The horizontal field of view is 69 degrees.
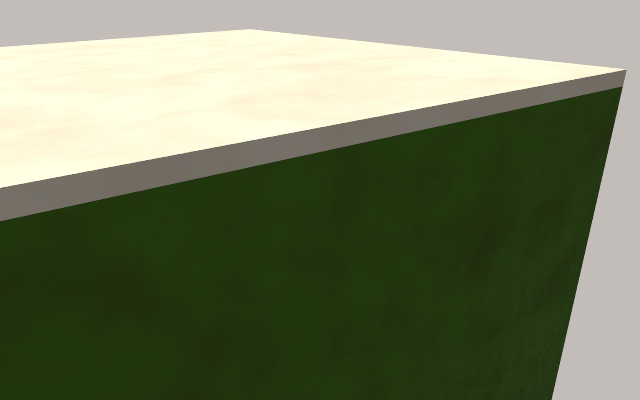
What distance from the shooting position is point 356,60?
2.15m

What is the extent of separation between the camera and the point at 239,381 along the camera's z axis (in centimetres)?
123.0

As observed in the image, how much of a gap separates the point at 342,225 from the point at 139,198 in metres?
0.52

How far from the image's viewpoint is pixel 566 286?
2001 millimetres

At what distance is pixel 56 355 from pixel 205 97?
844 mm

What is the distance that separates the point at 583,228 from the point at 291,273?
1358 mm

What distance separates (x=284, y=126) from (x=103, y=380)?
701mm

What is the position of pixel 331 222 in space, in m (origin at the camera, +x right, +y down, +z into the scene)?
(0.030, 0.059, 1.208)

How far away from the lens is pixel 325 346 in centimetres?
135.4

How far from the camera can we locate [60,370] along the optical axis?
0.97 m

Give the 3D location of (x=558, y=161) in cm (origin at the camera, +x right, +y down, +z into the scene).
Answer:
(84.7, -13.7, 165.0)

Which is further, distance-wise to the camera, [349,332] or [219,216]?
[349,332]

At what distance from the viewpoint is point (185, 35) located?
3988 millimetres

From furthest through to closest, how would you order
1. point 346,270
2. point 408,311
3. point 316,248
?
point 408,311, point 346,270, point 316,248

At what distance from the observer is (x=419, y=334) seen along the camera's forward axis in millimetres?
1571

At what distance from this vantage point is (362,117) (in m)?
1.17

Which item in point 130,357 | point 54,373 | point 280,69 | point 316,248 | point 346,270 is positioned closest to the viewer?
point 54,373

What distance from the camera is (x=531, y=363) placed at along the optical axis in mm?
2078

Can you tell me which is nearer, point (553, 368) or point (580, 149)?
point (580, 149)

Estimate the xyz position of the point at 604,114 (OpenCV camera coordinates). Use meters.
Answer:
(1.042, -0.313, 1.700)

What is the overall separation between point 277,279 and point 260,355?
225 millimetres

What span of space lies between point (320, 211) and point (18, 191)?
644 millimetres

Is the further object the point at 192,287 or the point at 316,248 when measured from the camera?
the point at 316,248
